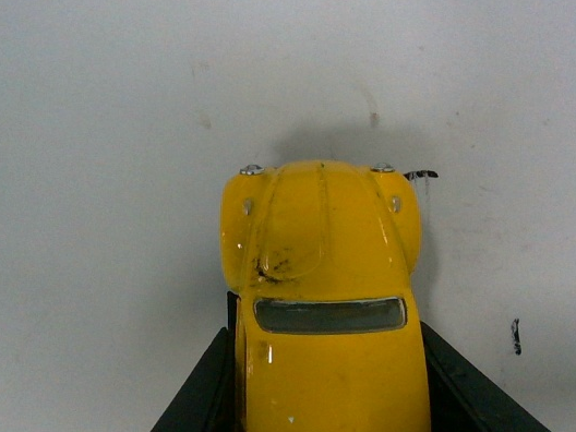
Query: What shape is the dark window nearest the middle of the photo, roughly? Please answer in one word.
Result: Rectangular
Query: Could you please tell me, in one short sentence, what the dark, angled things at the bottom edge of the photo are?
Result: They appear to be the black fingers of the gripper.
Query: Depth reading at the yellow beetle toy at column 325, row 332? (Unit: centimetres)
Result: Roughly 7.9 cm.
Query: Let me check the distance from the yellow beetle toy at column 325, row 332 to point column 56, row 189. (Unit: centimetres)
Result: Roughly 8.6 cm.
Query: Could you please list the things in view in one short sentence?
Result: A yellow toy car, black gripper fingers and a pale grey surface with some marks on it are in view.
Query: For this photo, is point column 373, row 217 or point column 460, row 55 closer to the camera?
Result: Point column 373, row 217.
